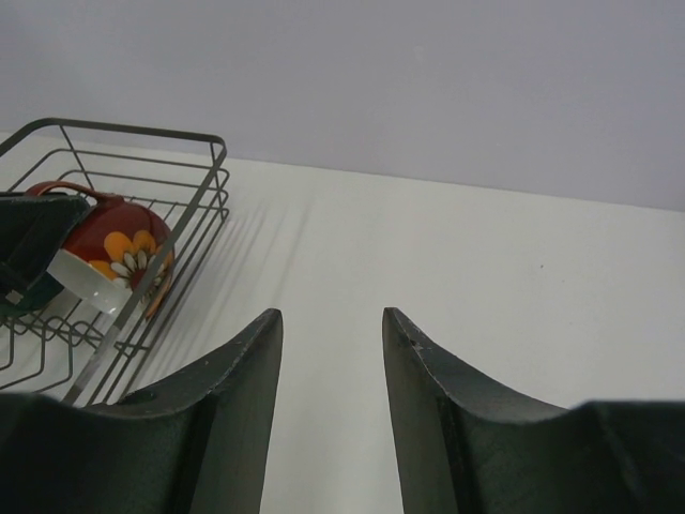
Would the red flower-patterned cup located at (103,259) be in the half of this photo touching the neighbouring image if the neighbour went on the right?
1. yes
2. no
2.
Where should a text box go to avoid covering the red flower-patterned cup located at (103,259), left or right?
1. left
2. right
2.
Would a gripper entering from the left border of the photo reach the rack located at (101,347) sooner than one entering from the right border?
1. no
2. yes
2.
